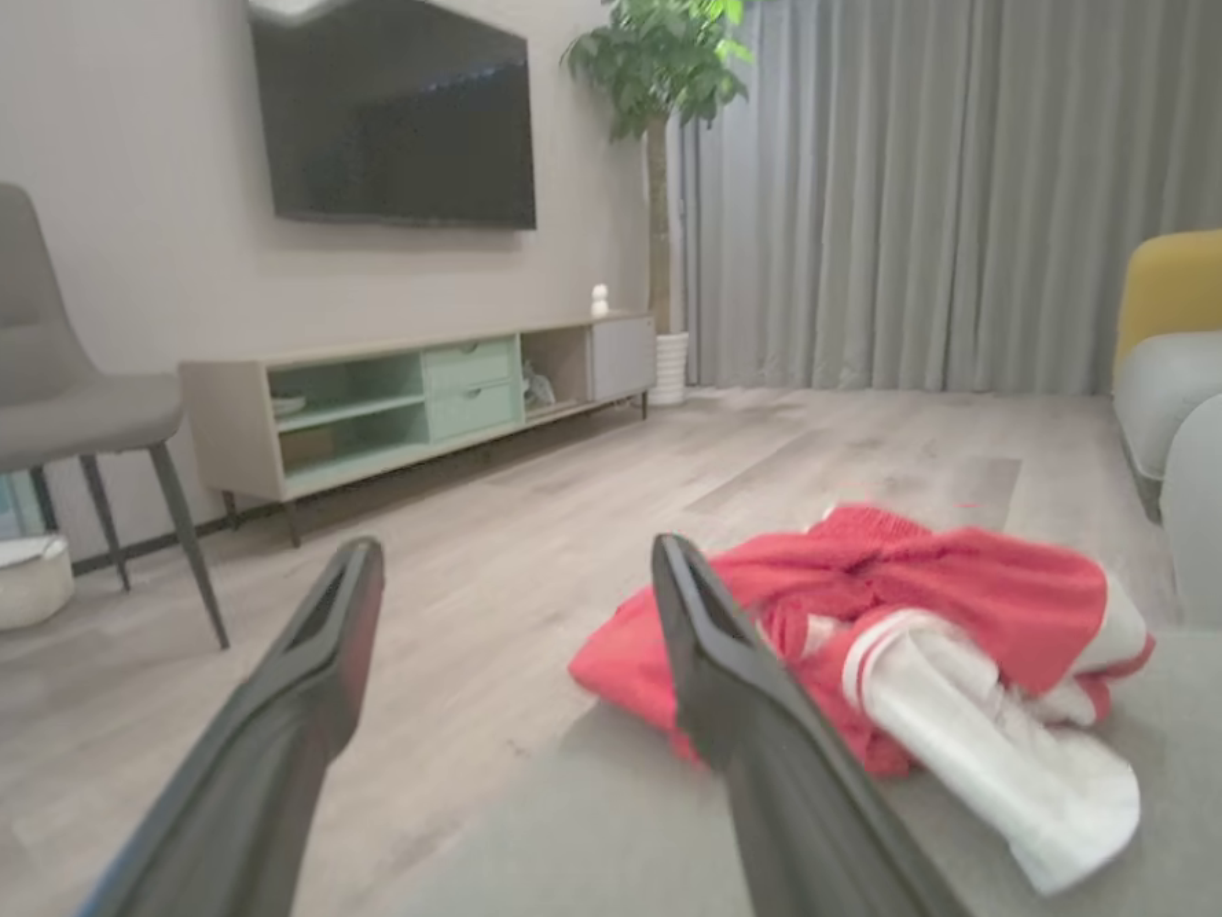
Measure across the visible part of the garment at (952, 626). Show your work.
Actual size ≈ 18.3 cm
Edges: (858, 506), (1124, 844)
Size in the image = √((1124 - 858)² + (844 - 506)²) = 430 px
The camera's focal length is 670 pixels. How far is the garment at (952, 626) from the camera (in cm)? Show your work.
Distance from the camera = focal length · actual size / size in the image = 670 · 18.3 / 430 = 28.5 cm
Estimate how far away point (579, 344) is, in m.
2.716
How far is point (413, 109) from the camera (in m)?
2.181
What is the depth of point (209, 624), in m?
1.391
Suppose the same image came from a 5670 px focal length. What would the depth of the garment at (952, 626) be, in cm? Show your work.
Distance from the camera = focal length · actual size / size in the image = 5670 · 18.3 / 430 = 241.3 cm
